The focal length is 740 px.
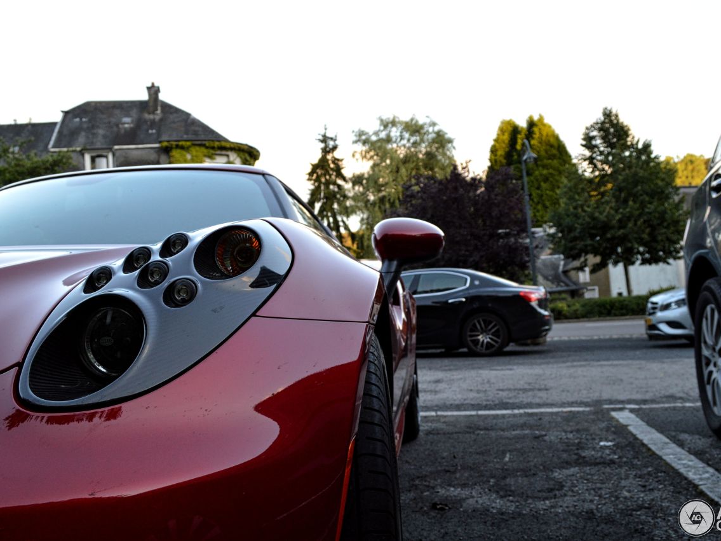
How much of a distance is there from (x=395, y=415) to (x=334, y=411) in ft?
4.18

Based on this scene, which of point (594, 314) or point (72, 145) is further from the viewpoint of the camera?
point (72, 145)

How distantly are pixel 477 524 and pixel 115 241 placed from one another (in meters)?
1.48

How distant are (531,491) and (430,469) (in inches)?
24.2

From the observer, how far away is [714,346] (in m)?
3.59

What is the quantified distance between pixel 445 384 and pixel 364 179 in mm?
42567

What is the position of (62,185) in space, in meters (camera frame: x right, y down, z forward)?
(-1.11, -0.32, 2.74)

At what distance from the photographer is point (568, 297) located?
43.0 meters

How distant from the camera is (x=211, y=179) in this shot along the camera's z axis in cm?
261

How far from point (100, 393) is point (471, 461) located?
2.59 metres

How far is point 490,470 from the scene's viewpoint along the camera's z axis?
3215mm

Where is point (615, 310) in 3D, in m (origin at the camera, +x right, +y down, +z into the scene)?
(9.04, 1.42, 25.99)

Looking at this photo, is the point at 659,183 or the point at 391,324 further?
the point at 659,183

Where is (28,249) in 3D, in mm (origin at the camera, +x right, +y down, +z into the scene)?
(-830, -52, 1844)

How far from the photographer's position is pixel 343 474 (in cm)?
114

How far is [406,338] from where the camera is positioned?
3.23m

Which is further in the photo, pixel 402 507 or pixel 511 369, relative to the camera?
pixel 511 369

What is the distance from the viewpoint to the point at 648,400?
5131mm

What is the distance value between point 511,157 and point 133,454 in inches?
2750

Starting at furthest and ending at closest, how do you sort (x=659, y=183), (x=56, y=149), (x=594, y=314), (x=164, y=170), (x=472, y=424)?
(x=56, y=149)
(x=659, y=183)
(x=594, y=314)
(x=472, y=424)
(x=164, y=170)

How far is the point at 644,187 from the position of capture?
35505 mm

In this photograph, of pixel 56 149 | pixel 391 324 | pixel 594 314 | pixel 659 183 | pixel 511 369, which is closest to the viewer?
pixel 391 324

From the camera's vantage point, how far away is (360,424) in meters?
1.36
